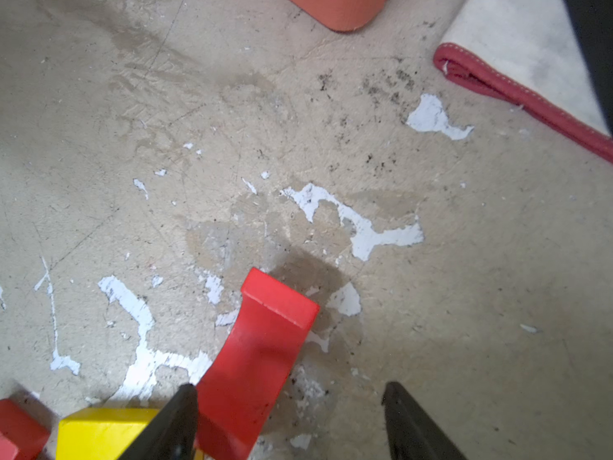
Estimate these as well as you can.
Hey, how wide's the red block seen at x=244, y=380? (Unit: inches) 1
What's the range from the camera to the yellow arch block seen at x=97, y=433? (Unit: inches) 5
